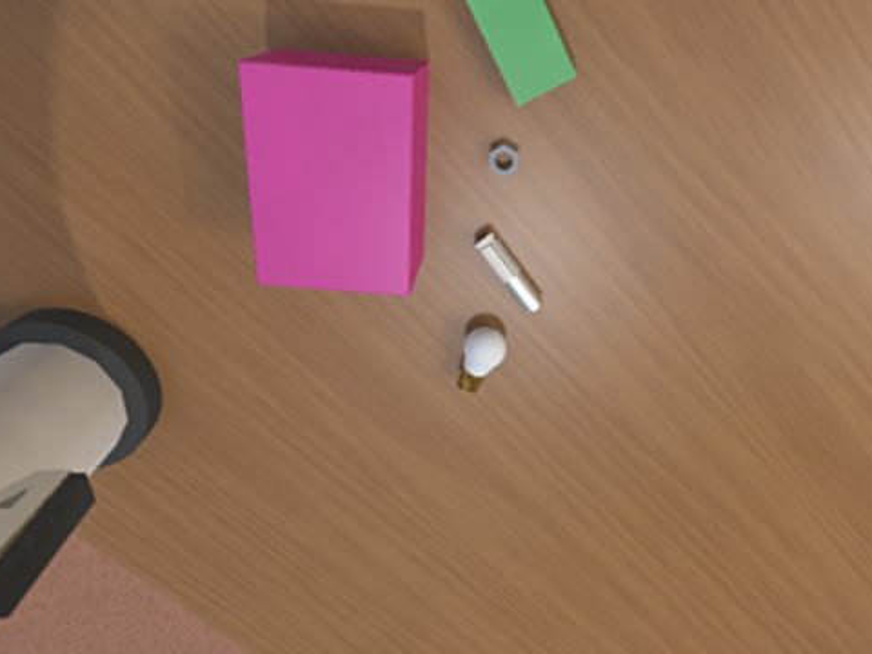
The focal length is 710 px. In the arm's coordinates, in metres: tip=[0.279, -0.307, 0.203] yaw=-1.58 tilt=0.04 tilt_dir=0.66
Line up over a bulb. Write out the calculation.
Bulb: pixel (480, 356)
Spot straight below the gripper: (516, 129)
Offset right in the image: about -0.015 m
Offset up in the image: about -0.106 m
Image right, in the arm's axes = (cos(yaw), sin(yaw)) = (cos(-1.58), sin(-1.58)) = (-0.009, -1.000)
Image up, in the arm's axes = (-sin(yaw), cos(yaw)) = (1.000, -0.009)
Move = offset right * image right + offset up * image up = -0.015 * (-0.009, -1.000) + (-0.106) * (1.000, -0.009) = (-0.106, 0.016) m
Target = tip + move = (0.279, -0.307) + (-0.106, 0.016) = (0.173, -0.291) m
Distance to move = sqrt((-0.106)^2 + 0.016^2) = 0.107 m
Lined up before moving (within 0.02 m)? 0.107 >= 0.02, so no
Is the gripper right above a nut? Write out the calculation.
Nut: pixel (504, 149)
Spot straight below the gripper: (516, 129)
Offset right in the image: about -0.005 m
Offset up in the image: about -0.008 m
Image right, in the arm's axes = (cos(yaw), sin(yaw)) = (cos(-1.58), sin(-1.58)) = (-0.009, -1.000)
Image up, in the arm's axes = (-sin(yaw), cos(yaw)) = (1.000, -0.009)
Move = offset right * image right + offset up * image up = -0.005 * (-0.009, -1.000) + (-0.008) * (1.000, -0.009) = (-0.008, 0.005) m
Target = tip + move = (0.279, -0.307) + (-0.008, 0.005) = (0.271, -0.302) m
Distance to move = sqrt((-0.008)^2 + 0.005^2) = 0.009 m
Lined up (within 0.02 m)? 0.009 < 0.02, so yes
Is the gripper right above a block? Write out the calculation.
Block: pixel (524, 46)
Spot straight below the gripper: (516, 129)
Offset right in the image: about 0.003 m
Offset up in the image: about 0.036 m
Image right, in the arm's axes = (cos(yaw), sin(yaw)) = (cos(-1.58), sin(-1.58)) = (-0.009, -1.000)
Image up, in the arm's axes = (-sin(yaw), cos(yaw)) = (1.000, -0.009)
Move = offset right * image right + offset up * image up = 0.003 * (-0.009, -1.000) + 0.036 * (1.000, -0.009) = (0.036, -0.003) m
Target = tip + move = (0.279, -0.307) + (0.036, -0.003) = (0.315, -0.310) m
Distance to move = sqrt(0.036^2 + (-0.003)^2) = 0.036 m
Lined up (within 0.02 m)? 0.036 >= 0.02, so no
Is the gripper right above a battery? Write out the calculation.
Battery: pixel (507, 271)
Spot straight below the gripper: (516, 129)
Offset right in the image: about -0.002 m
Offset up in the image: about -0.065 m
Image right, in the arm's axes = (cos(yaw), sin(yaw)) = (cos(-1.58), sin(-1.58)) = (-0.009, -1.000)
Image up, in the arm's axes = (-sin(yaw), cos(yaw)) = (1.000, -0.009)
Move = offset right * image right + offset up * image up = -0.002 * (-0.009, -1.000) + (-0.065) * (1.000, -0.009) = (-0.065, 0.003) m
Target = tip + move = (0.279, -0.307) + (-0.065, 0.003) = (0.214, -0.304) m
Distance to move = sqrt((-0.065)^2 + 0.003^2) = 0.065 m
Lined up (within 0.02 m)? 0.065 >= 0.02, so no
